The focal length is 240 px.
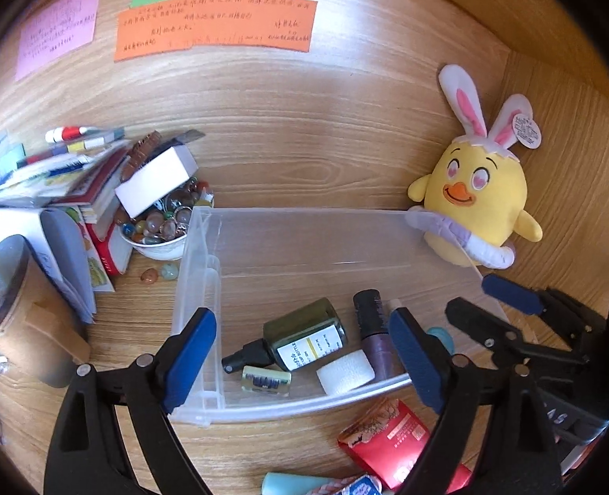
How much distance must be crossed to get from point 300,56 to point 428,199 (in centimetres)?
24.8

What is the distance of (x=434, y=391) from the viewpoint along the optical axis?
0.206ft

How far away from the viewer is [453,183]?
0.843 ft

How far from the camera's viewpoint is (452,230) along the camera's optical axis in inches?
9.43

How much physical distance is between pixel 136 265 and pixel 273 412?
0.741ft

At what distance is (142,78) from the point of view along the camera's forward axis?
0.162 m

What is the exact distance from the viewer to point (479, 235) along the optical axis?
0.231 metres

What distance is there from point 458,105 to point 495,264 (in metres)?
0.213

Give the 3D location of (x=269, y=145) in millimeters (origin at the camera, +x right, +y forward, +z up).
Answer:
(-40, 262, 118)

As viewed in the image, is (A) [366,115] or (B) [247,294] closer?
(B) [247,294]

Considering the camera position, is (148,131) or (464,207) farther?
(464,207)

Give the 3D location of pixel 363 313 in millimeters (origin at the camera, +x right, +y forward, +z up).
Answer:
(53, 208, -59)

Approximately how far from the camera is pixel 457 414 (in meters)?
0.044

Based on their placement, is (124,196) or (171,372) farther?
(124,196)

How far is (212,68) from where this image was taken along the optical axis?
0.182 meters

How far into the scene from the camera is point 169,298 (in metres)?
0.210

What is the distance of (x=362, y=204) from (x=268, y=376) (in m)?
0.282

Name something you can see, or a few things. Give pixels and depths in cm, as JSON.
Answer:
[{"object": "dark green spray bottle", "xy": [298, 338], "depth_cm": 15.4}]
